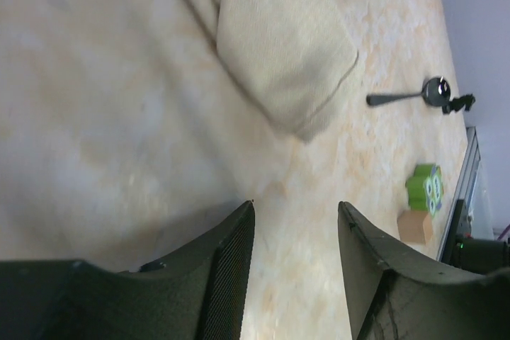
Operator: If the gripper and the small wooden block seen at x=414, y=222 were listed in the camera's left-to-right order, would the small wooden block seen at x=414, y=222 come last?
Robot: yes
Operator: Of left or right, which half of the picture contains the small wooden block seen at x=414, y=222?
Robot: right
